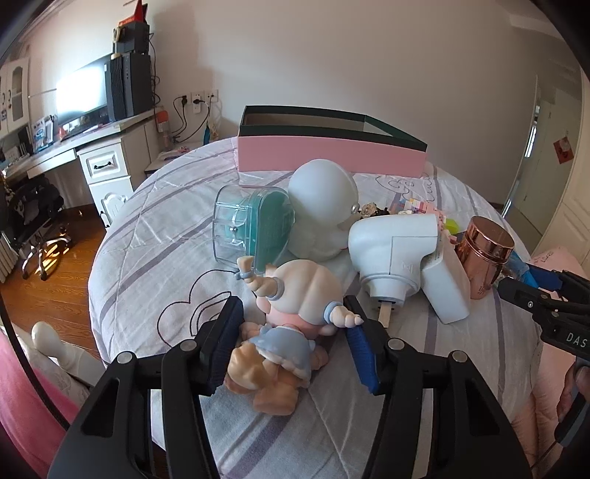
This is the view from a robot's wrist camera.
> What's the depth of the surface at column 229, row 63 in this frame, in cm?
The camera is 101.2 centimetres from the surface at column 229, row 63.
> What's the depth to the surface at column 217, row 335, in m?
Somewhere near 0.081 metres.
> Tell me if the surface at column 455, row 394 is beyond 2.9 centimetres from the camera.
yes
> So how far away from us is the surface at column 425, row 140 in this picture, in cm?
Its depth is about 149.8 centimetres.
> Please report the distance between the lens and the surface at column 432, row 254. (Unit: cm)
Close to 11.4 centimetres.
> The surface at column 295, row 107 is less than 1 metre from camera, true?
yes
